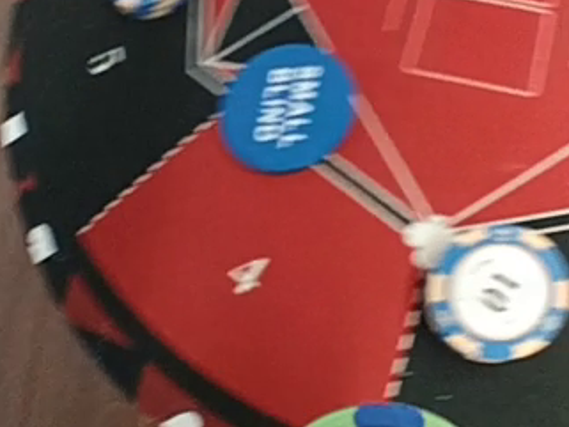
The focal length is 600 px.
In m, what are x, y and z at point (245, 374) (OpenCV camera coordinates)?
(-0.014, 0.053, 0.192)

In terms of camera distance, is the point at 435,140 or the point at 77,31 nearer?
the point at 435,140

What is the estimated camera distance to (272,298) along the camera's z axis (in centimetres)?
19.5

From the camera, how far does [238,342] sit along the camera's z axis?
19.5cm

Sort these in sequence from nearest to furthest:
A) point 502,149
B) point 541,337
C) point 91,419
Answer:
point 541,337 < point 502,149 < point 91,419

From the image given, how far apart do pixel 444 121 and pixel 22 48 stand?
200 mm

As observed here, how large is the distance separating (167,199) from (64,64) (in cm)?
8.9

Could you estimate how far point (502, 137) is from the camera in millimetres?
184

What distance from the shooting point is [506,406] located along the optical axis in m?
0.165

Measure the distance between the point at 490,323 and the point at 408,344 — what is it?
2.9 centimetres

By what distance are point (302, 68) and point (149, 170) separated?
68mm

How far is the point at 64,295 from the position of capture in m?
0.221

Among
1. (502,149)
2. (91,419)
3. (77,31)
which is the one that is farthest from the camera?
(77,31)

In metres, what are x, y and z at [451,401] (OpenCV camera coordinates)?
(0.049, 0.058, 0.170)

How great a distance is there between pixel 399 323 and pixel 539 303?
0.044 meters

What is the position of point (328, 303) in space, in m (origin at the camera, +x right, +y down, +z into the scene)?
(0.014, 0.029, 0.189)

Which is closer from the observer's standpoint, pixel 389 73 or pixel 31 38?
pixel 389 73

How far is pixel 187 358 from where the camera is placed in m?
0.200

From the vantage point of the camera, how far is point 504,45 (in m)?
0.191

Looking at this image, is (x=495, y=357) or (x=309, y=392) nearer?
(x=495, y=357)

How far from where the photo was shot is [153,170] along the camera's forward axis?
0.221m

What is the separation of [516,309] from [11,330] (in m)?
0.193

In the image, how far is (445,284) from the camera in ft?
0.545
